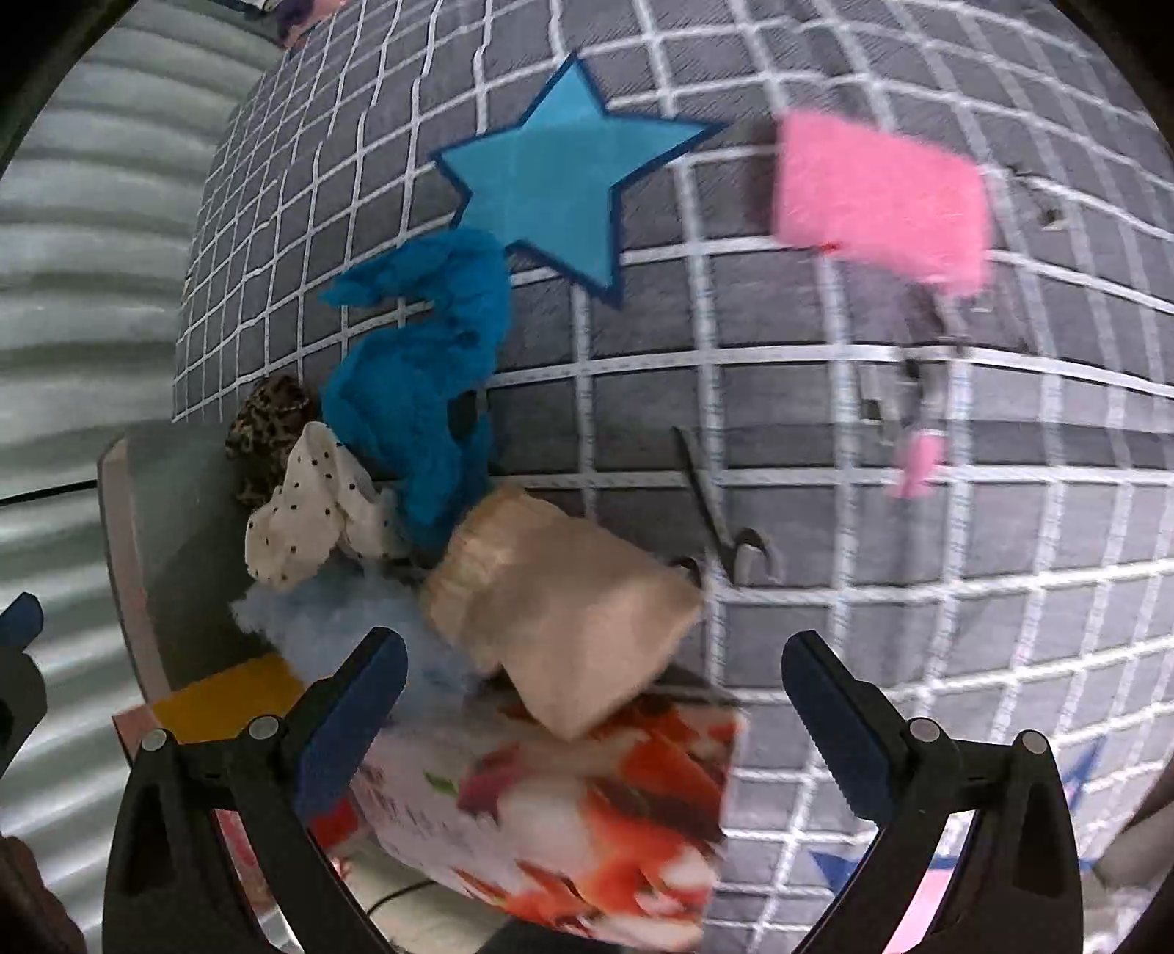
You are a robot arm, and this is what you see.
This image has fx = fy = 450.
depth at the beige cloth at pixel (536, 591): 116 mm
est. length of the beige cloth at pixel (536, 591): 72 mm
